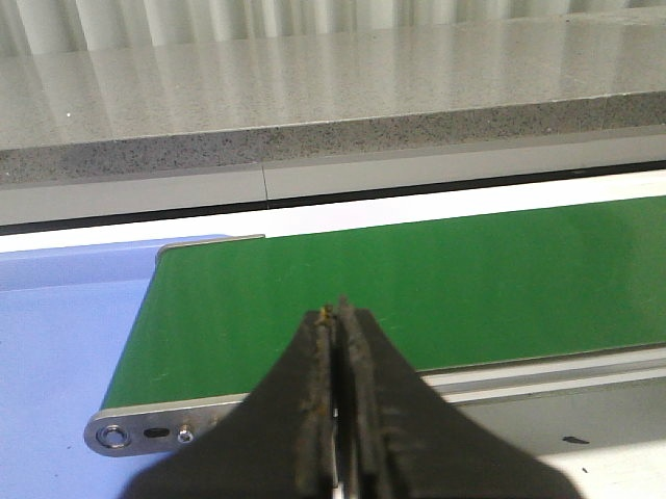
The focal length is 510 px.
Along the viewing direction, how far away is point (493,185) (cm)? Leave out the unit.
Answer: 58.1
Along the viewing direction, how far away is point (29,23) (cm)? Leave out the unit.
Answer: 99.7
Along the viewing direction, how far away is point (468,261) (cm)? Leave out the unit.
Answer: 32.6
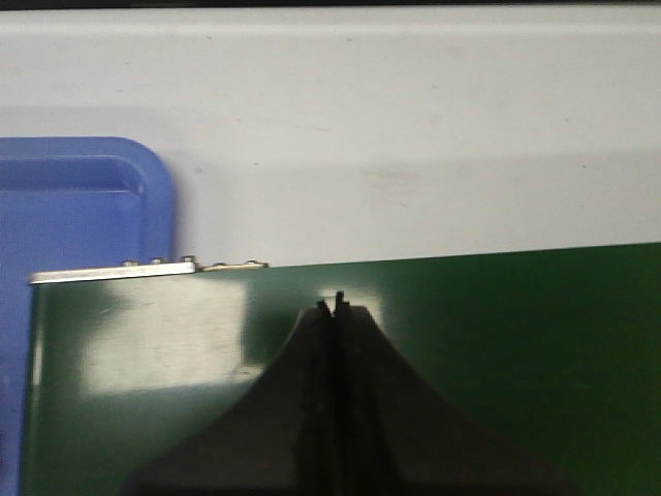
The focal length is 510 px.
Along the viewing direction, how far away is point (410,58) (cm)? Leave out the unit.
Answer: 33.9
Along the viewing direction, how far away is point (336,18) (cm)? Leave out the unit.
Answer: 34.3
Along the viewing direction, how far away is point (193,378) (cm)? Leave out the unit.
Answer: 22.7
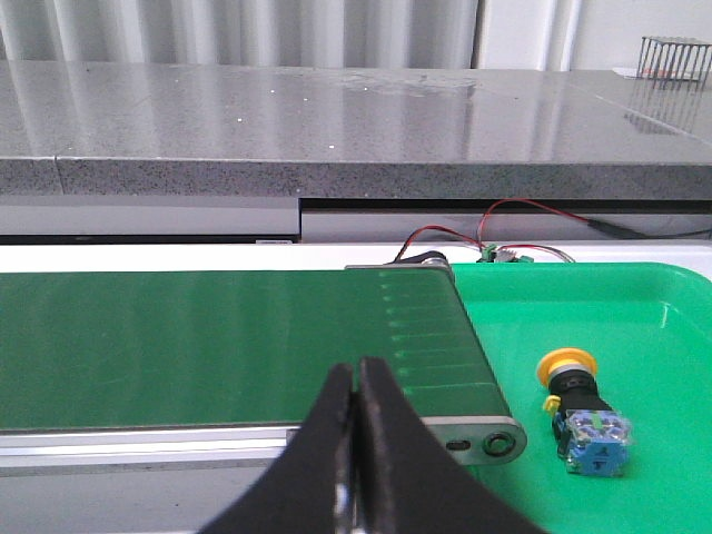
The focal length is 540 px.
Along the viewing direction, how far away is point (534,278) (cm)? Leave out the unit.
Answer: 45.0
Along the viewing direction, how far away is point (327,417) (cm)? Leave out the unit.
Answer: 8.8
Along the viewing direction, how far away is point (218,191) (cm)? Leave out the unit.
Answer: 50.2
